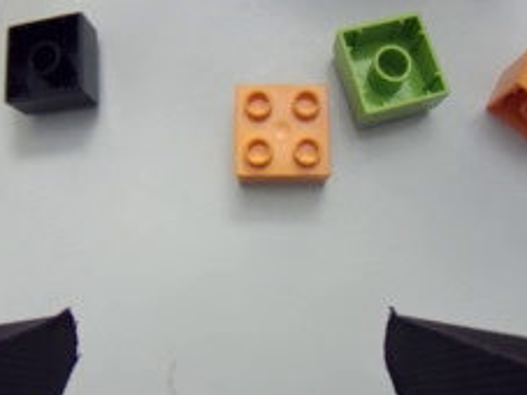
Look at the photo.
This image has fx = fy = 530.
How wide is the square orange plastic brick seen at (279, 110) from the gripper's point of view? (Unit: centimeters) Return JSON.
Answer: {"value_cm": 3}
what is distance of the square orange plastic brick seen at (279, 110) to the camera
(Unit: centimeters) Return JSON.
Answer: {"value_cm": 17}
